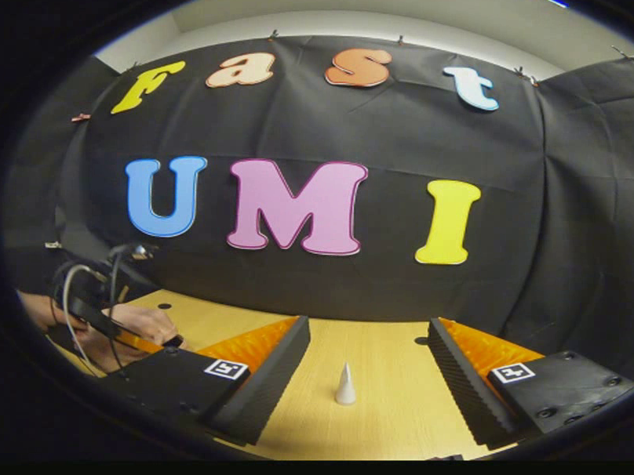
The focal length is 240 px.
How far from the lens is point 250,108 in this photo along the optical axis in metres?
0.561

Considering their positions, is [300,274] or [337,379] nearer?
[337,379]

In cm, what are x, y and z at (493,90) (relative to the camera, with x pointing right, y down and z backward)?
(52.2, -56.0, -43.6)

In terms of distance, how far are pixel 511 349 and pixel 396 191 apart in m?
0.542

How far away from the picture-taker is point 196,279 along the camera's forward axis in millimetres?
719

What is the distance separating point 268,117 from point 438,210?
548 millimetres

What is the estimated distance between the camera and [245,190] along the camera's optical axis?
60.6cm

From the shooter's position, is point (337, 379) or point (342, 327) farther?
point (342, 327)

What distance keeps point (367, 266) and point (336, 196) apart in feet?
0.737

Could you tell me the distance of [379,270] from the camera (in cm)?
62.3

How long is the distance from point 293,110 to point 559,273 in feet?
3.363

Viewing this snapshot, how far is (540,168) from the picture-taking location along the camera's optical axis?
469mm

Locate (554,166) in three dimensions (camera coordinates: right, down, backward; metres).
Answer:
(0.767, -0.289, -0.435)

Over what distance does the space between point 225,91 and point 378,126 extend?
0.513 m

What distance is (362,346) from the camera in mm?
571

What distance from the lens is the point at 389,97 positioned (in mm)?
508

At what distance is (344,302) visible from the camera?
26.20 inches

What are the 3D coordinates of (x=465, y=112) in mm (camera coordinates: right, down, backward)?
(396, -418, -481)

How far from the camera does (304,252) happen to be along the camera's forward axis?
0.634 meters

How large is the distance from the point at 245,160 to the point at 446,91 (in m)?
0.613
